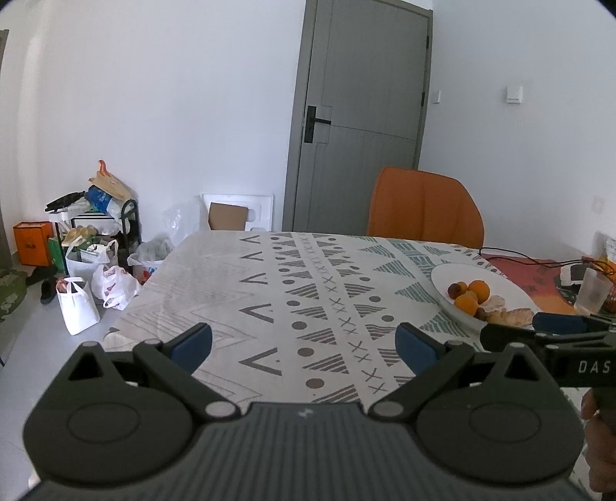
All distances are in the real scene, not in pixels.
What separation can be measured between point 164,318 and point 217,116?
5.177ft

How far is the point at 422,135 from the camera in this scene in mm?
1724

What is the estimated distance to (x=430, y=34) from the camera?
1.41m

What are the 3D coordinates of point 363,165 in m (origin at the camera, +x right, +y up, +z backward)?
(0.377, 0.599, -1.782)

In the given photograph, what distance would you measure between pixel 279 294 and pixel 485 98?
4.764 feet

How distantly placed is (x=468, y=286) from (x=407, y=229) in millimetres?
503

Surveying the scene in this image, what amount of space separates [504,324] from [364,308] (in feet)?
0.75

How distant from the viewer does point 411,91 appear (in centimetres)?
160.1

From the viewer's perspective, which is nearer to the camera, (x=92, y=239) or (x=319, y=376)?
(x=319, y=376)

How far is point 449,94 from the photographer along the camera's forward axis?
1.37 meters

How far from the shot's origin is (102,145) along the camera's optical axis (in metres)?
1.47

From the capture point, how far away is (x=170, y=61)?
1332 millimetres

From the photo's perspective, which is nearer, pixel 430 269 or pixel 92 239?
pixel 430 269

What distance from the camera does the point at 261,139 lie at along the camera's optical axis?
1642mm

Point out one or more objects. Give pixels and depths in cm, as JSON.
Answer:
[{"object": "door", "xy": [362, 116], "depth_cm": 164.5}]

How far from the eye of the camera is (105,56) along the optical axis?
1201 millimetres

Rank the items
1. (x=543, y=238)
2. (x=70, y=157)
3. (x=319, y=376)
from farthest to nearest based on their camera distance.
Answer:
1. (x=70, y=157)
2. (x=543, y=238)
3. (x=319, y=376)

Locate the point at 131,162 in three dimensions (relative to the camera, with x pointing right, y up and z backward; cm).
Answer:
(-115.1, 62.3, -156.1)
